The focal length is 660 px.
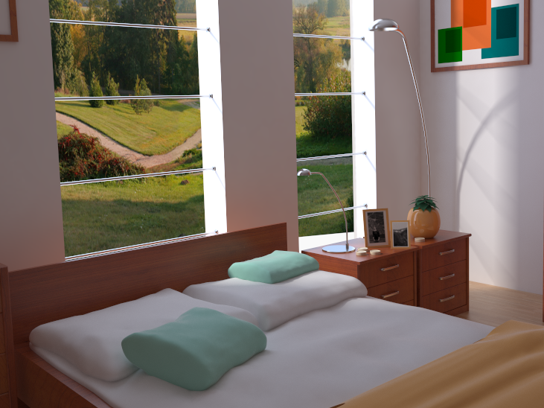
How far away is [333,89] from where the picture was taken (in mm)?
6019

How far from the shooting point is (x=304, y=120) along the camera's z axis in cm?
596

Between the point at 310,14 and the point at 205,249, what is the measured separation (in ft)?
11.4

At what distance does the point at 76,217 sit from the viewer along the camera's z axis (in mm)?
5060

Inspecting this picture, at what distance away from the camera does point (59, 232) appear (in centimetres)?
280

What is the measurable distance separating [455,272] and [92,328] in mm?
2061

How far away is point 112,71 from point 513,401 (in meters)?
4.13

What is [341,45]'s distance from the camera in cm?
599

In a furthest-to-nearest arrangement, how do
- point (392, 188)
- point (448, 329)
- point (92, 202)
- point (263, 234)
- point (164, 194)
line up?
1. point (164, 194)
2. point (92, 202)
3. point (392, 188)
4. point (263, 234)
5. point (448, 329)

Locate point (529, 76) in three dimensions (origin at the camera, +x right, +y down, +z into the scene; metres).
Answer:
(1.47, -0.73, 3.85)

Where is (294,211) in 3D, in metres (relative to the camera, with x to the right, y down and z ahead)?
(0.12, 0.04, 3.72)

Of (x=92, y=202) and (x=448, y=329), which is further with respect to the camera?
(x=92, y=202)

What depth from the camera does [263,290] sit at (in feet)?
8.79

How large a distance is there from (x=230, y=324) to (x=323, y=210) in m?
3.98

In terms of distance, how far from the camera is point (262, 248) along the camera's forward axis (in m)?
3.25

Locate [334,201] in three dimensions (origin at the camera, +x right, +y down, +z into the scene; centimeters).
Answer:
(57, -3, 616)

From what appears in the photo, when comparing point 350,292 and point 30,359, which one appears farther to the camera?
point 350,292

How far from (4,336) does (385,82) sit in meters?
2.79

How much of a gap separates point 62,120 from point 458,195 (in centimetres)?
290

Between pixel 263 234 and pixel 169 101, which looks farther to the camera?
pixel 169 101

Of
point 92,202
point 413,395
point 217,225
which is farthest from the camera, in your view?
point 92,202

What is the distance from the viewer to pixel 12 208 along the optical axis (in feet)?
8.69

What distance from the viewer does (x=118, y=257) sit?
107 inches
